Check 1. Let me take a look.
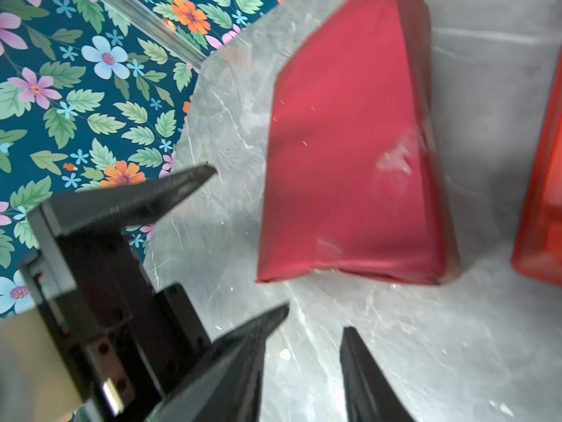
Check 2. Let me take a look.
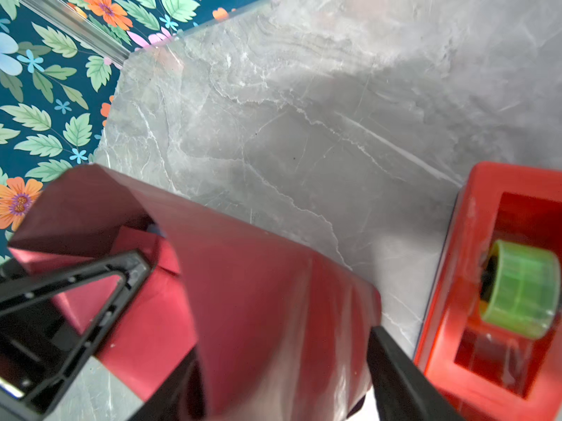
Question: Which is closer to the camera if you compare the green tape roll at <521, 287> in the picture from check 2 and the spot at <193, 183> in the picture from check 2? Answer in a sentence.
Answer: It's the green tape roll at <521, 287> in the picture from check 2.

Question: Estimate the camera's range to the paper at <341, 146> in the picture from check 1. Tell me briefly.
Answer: Close to 15.8 cm.

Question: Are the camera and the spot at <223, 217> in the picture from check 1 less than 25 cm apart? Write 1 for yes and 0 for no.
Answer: 0

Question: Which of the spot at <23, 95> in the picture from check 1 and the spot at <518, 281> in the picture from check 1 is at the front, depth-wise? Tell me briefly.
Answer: The spot at <518, 281> in the picture from check 1.

